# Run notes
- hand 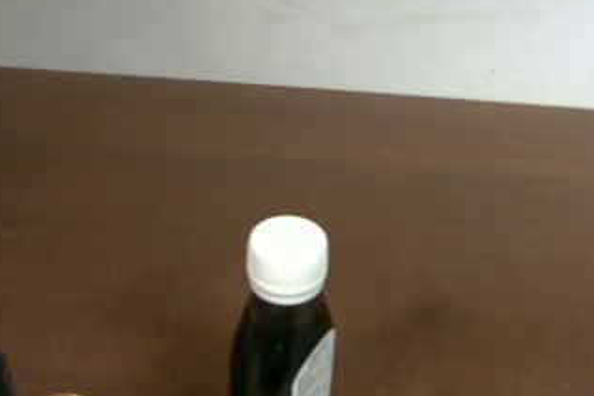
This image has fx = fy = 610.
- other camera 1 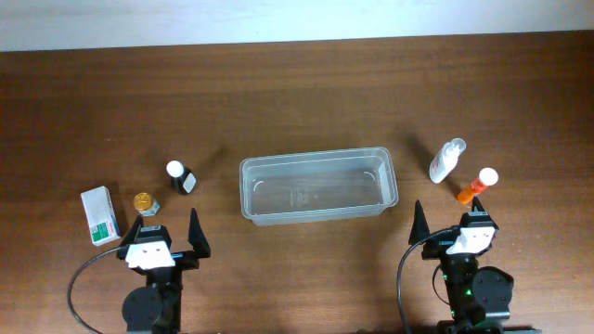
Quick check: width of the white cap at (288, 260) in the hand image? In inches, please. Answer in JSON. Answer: {"value_in": 1.1}
